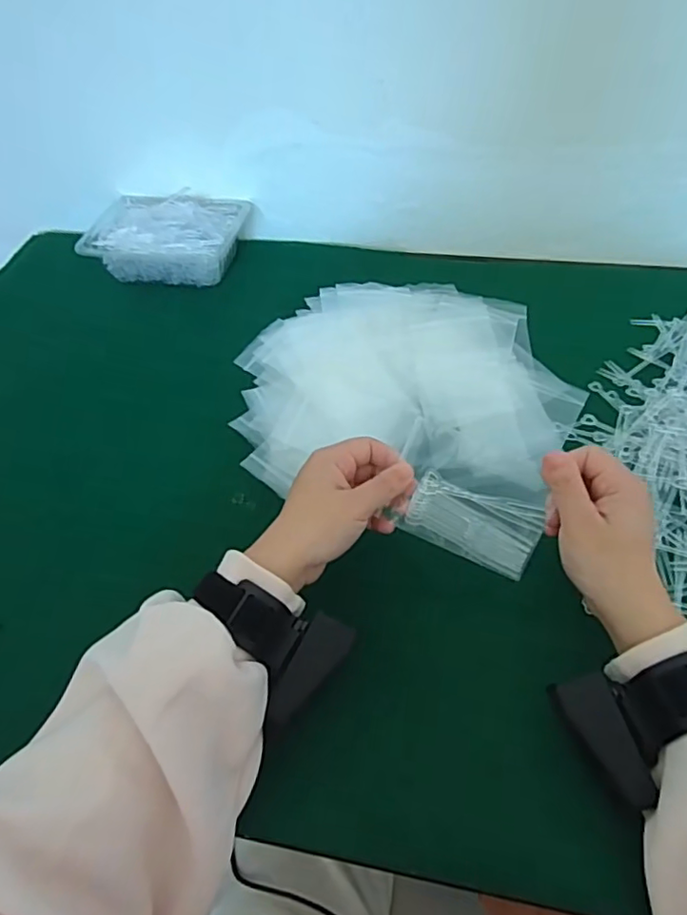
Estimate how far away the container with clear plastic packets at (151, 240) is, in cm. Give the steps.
Edges: (78, 239), (235, 250)
Physical size ~ 18.8 cm
Size in the image = sqrt((235 - 78)**2 + (250 - 239)**2) = 157 px
Focal length ~ 580 px
Depth = focal length * physical size / size in the image = 580 * 18.8 / 157 = 69.5 cm
